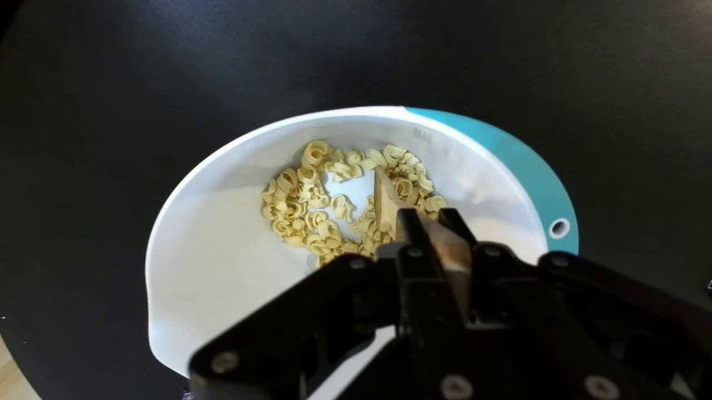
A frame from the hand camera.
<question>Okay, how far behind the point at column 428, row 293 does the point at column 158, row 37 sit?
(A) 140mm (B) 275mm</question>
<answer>(B)</answer>
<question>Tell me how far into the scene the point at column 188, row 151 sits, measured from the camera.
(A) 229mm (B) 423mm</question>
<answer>(B)</answer>
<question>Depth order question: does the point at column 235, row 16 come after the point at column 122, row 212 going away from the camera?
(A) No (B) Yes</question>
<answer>(A)</answer>
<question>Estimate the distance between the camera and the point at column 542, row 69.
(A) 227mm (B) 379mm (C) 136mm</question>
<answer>(B)</answer>
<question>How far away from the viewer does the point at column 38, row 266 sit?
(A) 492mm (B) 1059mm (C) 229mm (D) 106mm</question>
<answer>(A)</answer>
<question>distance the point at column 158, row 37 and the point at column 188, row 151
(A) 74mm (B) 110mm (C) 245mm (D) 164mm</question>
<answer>(B)</answer>
